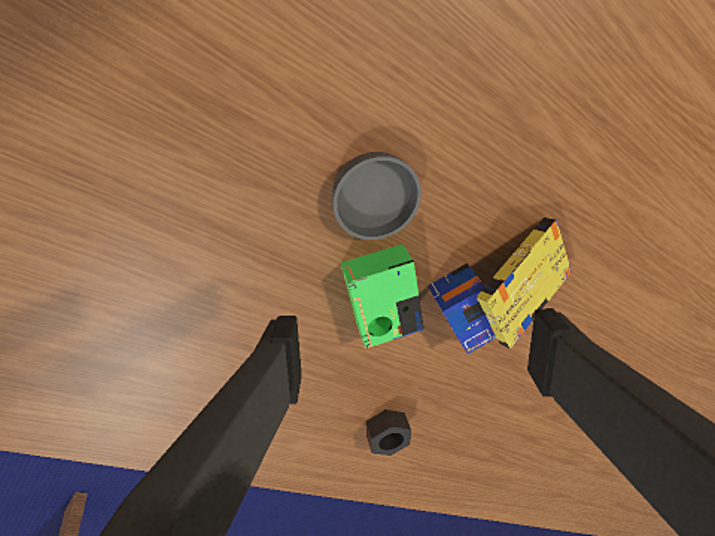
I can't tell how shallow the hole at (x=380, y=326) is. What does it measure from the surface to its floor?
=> 1.5 centimeters
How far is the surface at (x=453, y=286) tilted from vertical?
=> 0°
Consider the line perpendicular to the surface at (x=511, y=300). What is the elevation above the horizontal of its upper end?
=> 64°
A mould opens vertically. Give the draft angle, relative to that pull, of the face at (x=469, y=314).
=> 90°
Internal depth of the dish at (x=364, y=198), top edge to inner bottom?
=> 1.0 centimeters
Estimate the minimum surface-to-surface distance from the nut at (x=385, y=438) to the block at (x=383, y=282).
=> 11.1 centimeters
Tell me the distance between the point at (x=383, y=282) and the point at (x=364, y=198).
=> 6.0 centimeters
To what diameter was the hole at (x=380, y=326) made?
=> 1.9 centimeters
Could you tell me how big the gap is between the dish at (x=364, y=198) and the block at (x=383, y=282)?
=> 1.9 centimeters
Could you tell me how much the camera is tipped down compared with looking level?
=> 53°
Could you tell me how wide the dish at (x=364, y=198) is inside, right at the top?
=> 5.4 centimeters
